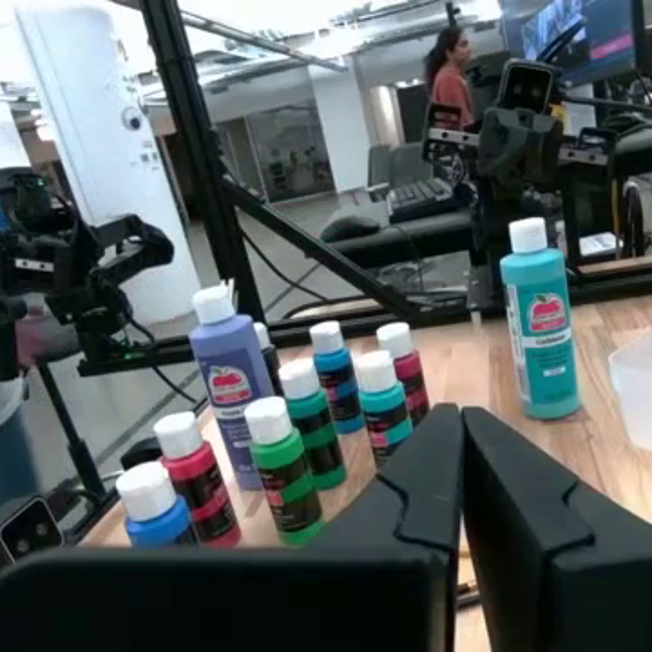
Prompt: Which thirds line would the tall teal bottle located at 533,268 have to cross the centre of the frame to reach: left or right?
Response: Left

Prompt: Would you need to subtract from the tall teal bottle located at 533,268's x-coordinate to reach the centre's x?
Response: Yes

Prompt: Would lifting the red bottle located at 191,460 straight up in the picture leave it on the left side of the image?
Response: Yes

Prompt: If this photo were rotated 90 degrees counterclockwise, would the green bottle located at 279,450 end up below or above the white cap located at 145,489?
Response: Above

Prompt: After mirroring the image horizontally, which of the two has the larger x coordinate, the white cap located at 145,489 or the green bottle located at 279,450?
Response: The white cap

